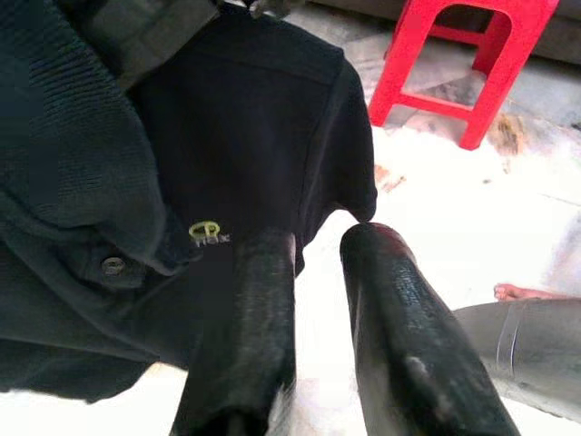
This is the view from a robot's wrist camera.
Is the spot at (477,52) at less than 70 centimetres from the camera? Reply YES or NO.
NO
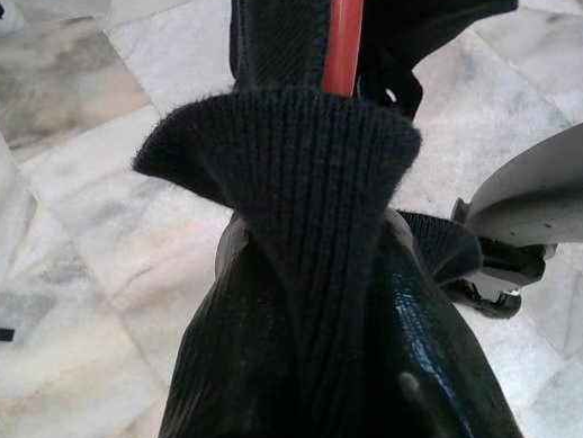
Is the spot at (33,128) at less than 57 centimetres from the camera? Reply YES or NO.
NO
